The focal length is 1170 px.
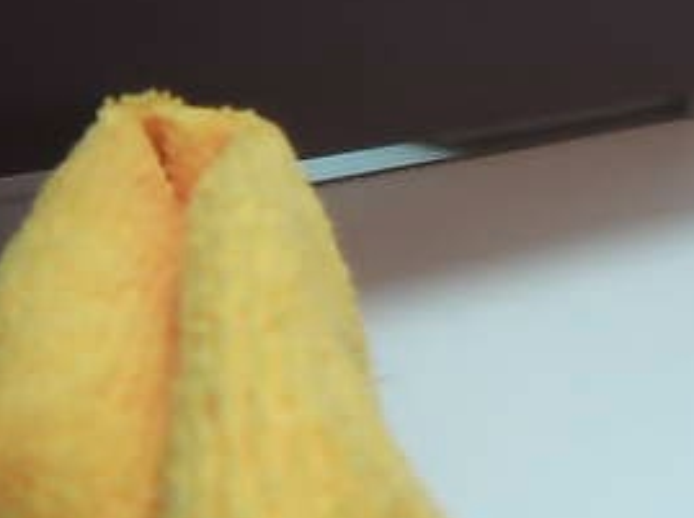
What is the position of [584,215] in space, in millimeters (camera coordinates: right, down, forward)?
(122, -23, 600)

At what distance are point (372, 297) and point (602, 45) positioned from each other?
0.212 metres

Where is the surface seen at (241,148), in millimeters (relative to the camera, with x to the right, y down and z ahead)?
(-10, -11, 122)

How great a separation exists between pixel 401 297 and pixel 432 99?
0.124m

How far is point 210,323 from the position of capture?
3.85 inches

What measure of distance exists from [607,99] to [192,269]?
22.92 inches

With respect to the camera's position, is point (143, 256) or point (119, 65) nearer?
point (143, 256)

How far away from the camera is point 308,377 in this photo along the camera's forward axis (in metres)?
0.092

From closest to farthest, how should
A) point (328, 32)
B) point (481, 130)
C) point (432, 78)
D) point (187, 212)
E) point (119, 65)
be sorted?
point (187, 212) → point (119, 65) → point (328, 32) → point (432, 78) → point (481, 130)

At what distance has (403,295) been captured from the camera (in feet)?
1.740

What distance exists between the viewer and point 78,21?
19.71 inches

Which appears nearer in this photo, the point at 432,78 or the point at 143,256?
the point at 143,256

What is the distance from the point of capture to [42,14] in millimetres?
493

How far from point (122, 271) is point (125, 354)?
11mm

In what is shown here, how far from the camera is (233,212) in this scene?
0.366ft

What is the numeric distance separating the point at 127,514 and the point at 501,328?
17.04 inches

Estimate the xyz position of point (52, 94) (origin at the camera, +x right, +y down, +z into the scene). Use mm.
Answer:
(-118, -66, 512)

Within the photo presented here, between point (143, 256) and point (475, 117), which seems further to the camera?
point (475, 117)

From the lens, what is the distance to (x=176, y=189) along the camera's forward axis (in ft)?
0.394

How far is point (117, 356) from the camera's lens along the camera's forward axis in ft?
0.322

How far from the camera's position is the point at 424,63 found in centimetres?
58.8

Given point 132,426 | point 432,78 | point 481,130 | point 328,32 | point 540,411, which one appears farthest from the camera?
point 481,130
